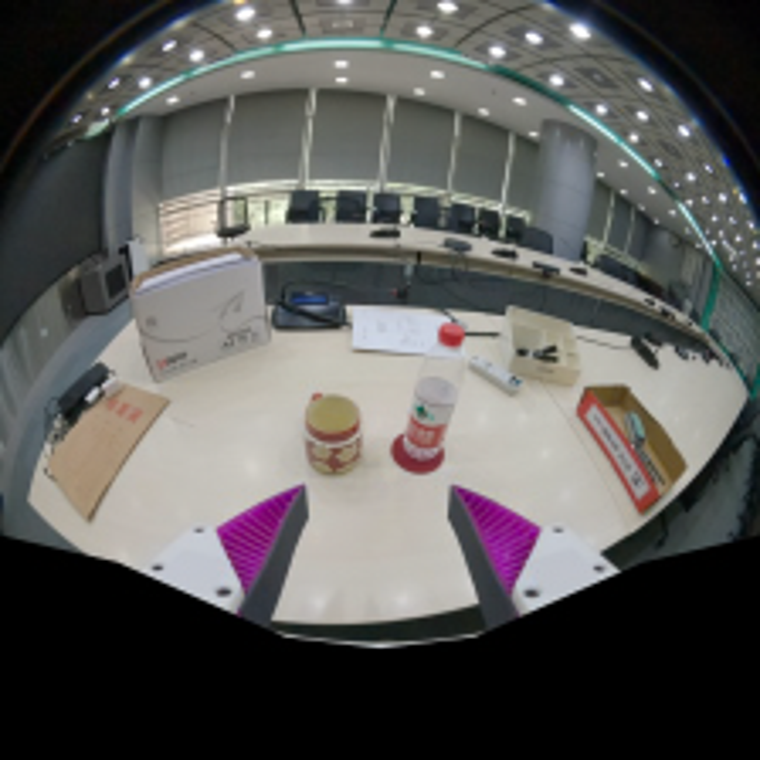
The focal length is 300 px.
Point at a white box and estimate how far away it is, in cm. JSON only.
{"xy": [201, 310], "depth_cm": 54.0}
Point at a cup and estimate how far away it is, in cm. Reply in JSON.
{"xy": [334, 425], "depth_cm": 39.3}
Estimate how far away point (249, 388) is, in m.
0.57
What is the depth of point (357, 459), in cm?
44.9
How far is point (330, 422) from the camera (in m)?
0.40
